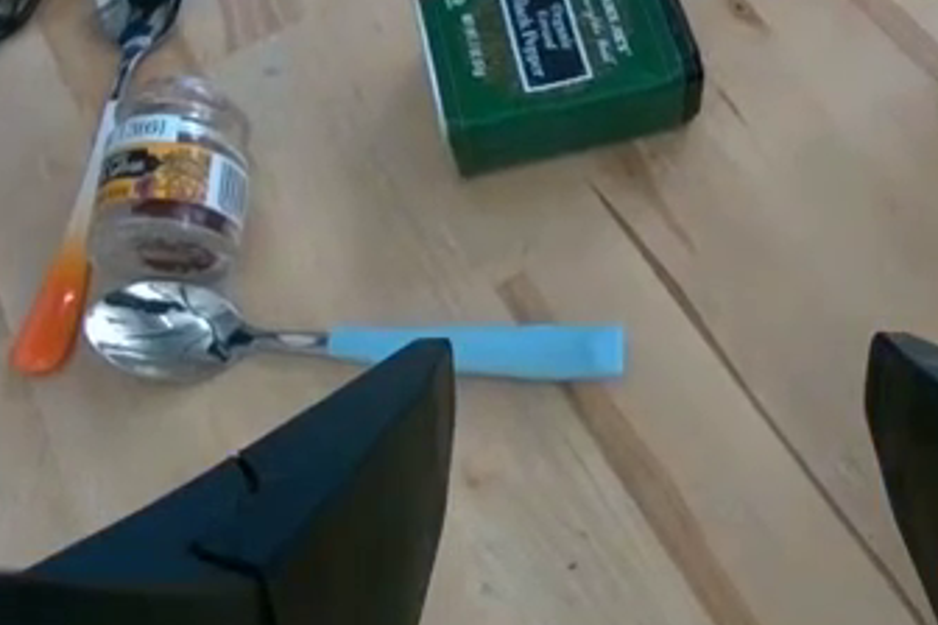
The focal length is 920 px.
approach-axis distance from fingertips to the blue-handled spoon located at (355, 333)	14 centimetres.
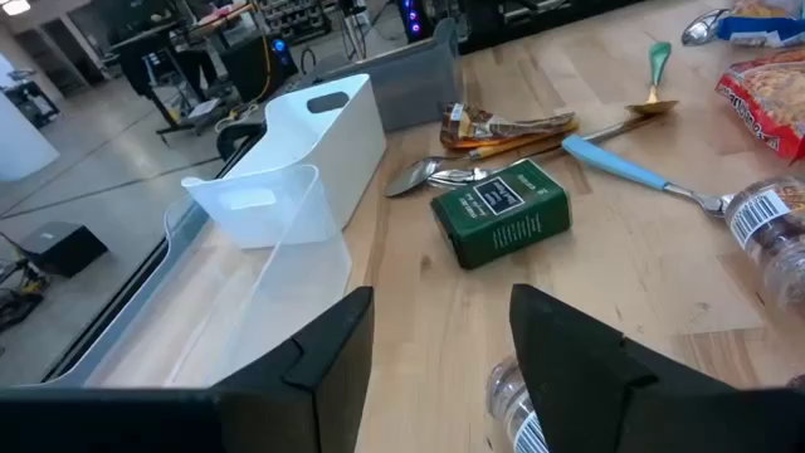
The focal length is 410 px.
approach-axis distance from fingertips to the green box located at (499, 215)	16 centimetres.
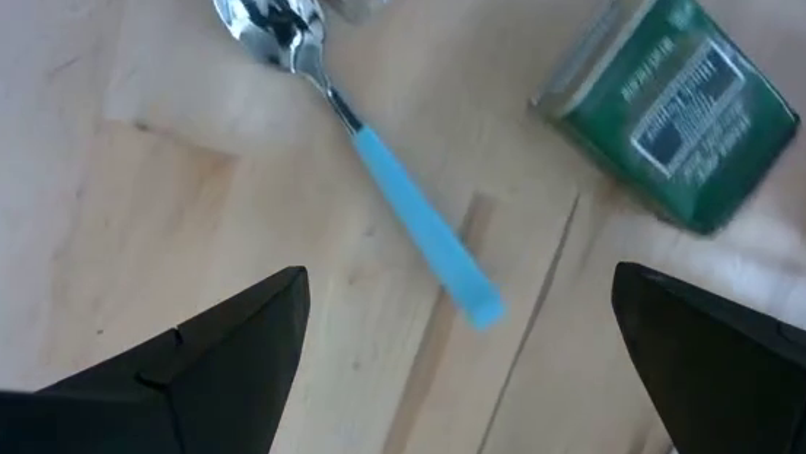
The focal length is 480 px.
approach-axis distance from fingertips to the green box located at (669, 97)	7 centimetres.
